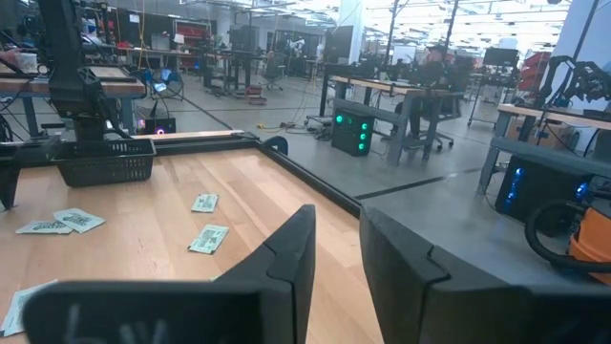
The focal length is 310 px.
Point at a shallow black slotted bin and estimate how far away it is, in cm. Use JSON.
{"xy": [96, 162], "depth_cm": 51.8}
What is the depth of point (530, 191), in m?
2.467
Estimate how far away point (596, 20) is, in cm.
279.1
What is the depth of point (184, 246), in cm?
40.6
